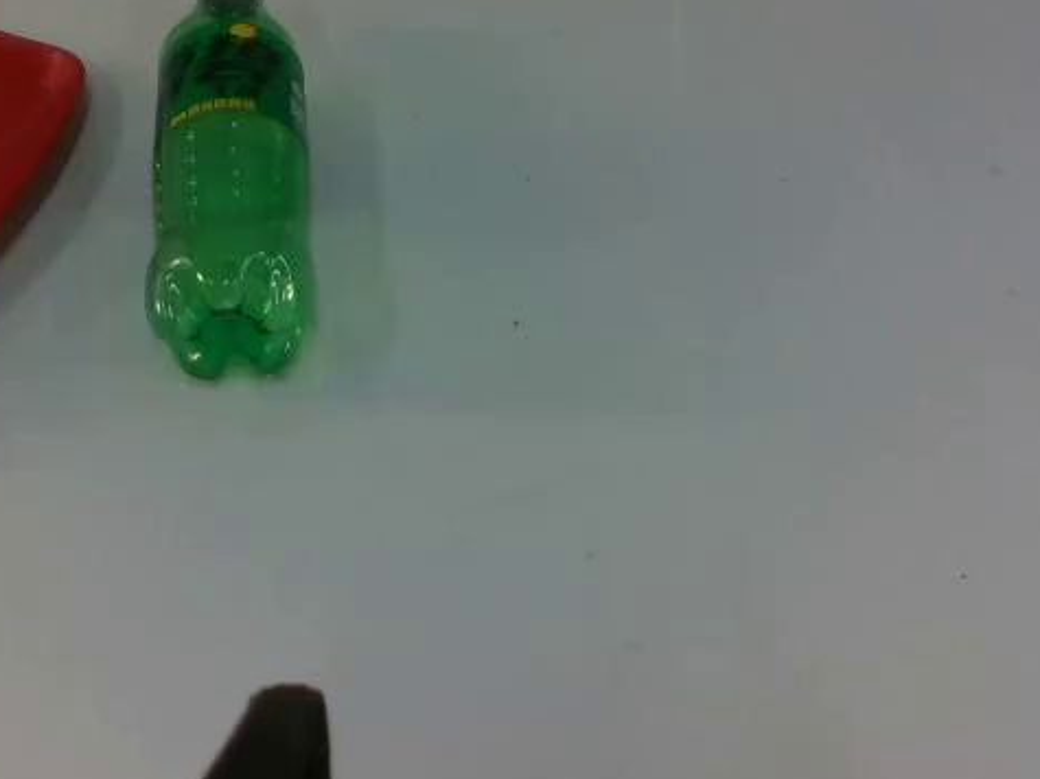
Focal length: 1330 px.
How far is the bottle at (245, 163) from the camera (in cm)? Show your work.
Actual size ≈ 6.0 cm
Opposite edges: (154, 163), (307, 163)
Size in pixels = 307 − 154 = 153 px
Distance = focal length × actual size / size in pixels = 1330 × 6.0 / 153 = 52.2 cm
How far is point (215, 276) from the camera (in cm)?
47.7
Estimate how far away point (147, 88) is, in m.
0.633
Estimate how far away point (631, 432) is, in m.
0.497
